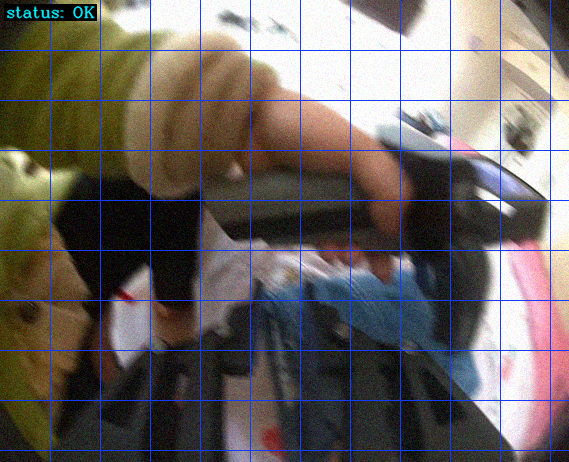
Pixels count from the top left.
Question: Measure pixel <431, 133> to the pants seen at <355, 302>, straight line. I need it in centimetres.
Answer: Estimated: 198.6 centimetres.

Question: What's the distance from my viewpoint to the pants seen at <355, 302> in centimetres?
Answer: 14.6 centimetres from the camera.

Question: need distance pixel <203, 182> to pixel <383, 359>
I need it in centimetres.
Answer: Somewhere around 11.4 centimetres.

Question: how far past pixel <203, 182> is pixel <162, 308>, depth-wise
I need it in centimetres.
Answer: That's about 37.7 centimetres.

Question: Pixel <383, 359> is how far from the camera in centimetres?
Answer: Pixel <383, 359> sits about 6.4 centimetres away.

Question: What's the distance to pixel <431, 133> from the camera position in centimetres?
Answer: I'd estimate 140.5 centimetres.

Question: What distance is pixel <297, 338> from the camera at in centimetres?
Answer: About 12.1 centimetres from the camera.

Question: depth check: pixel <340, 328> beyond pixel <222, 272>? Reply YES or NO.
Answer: NO

